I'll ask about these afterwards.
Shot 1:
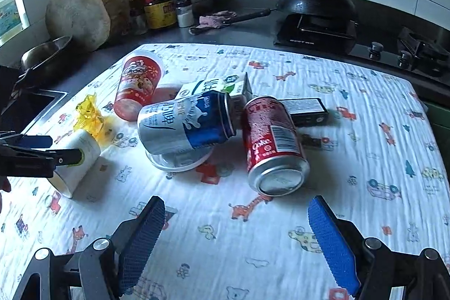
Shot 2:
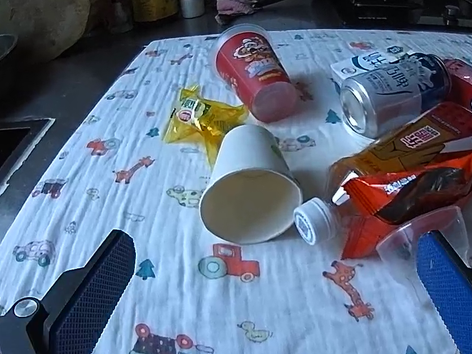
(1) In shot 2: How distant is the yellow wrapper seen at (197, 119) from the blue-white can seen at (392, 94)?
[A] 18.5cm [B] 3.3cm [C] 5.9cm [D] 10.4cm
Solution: A
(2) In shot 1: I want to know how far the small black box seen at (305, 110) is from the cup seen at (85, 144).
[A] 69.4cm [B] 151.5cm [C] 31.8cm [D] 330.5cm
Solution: C
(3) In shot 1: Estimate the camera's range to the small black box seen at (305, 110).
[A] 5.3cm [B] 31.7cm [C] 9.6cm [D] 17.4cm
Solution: B
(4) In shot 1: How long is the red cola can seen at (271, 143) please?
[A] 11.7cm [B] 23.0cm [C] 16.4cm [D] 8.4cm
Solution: A
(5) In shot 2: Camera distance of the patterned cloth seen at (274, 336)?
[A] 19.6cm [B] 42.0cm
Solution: A
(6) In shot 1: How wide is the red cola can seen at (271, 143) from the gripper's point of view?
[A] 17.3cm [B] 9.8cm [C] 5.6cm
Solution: C
